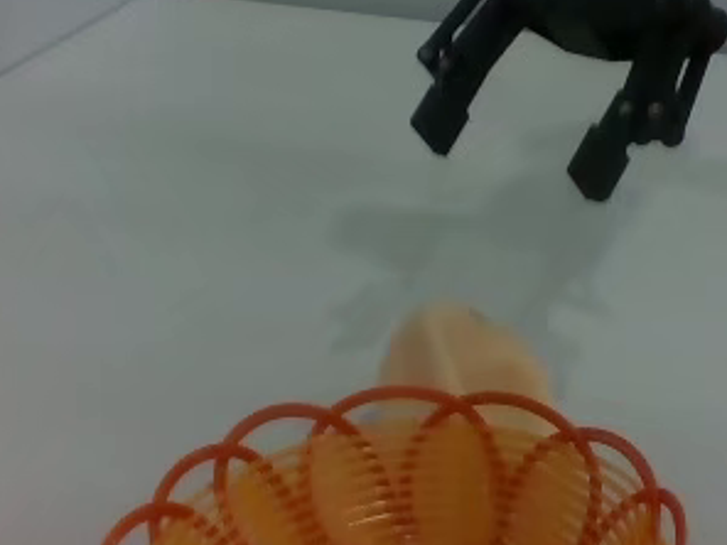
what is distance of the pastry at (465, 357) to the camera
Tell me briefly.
The camera sees the pastry at (465, 357) at a depth of 48.9 centimeters.
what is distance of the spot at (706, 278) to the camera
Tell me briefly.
The camera sees the spot at (706, 278) at a depth of 62.5 centimeters.
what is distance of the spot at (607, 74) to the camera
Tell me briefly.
The camera sees the spot at (607, 74) at a depth of 86.7 centimeters.
